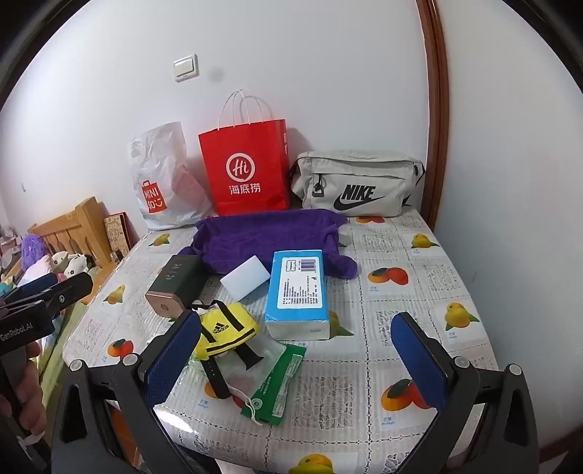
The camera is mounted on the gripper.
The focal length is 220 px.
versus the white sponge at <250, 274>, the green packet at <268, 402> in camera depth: closer
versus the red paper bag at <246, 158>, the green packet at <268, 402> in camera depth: closer
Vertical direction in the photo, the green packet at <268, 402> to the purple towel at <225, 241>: up.
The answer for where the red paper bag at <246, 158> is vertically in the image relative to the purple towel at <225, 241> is up.
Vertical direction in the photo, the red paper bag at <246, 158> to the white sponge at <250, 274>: down.
